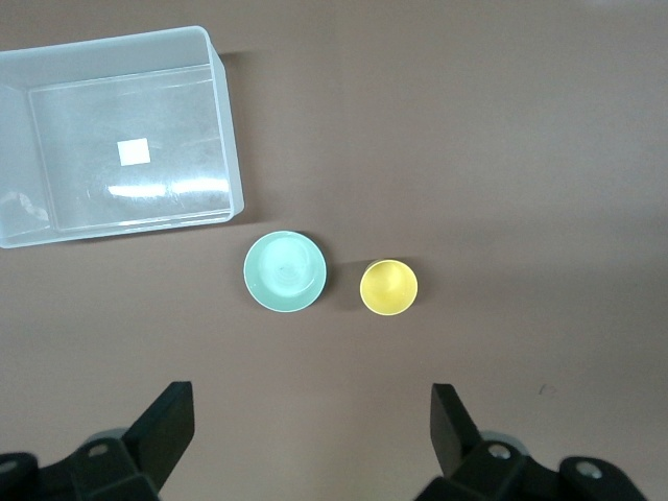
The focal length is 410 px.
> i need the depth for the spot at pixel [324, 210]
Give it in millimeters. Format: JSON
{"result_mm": 617}
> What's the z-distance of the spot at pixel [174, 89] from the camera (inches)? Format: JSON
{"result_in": 23.4}
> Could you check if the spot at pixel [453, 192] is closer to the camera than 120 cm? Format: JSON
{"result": true}
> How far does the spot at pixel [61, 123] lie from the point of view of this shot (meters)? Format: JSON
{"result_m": 0.603}
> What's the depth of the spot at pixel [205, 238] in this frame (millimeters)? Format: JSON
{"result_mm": 625}
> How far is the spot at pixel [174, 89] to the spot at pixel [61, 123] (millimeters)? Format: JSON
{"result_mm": 182}
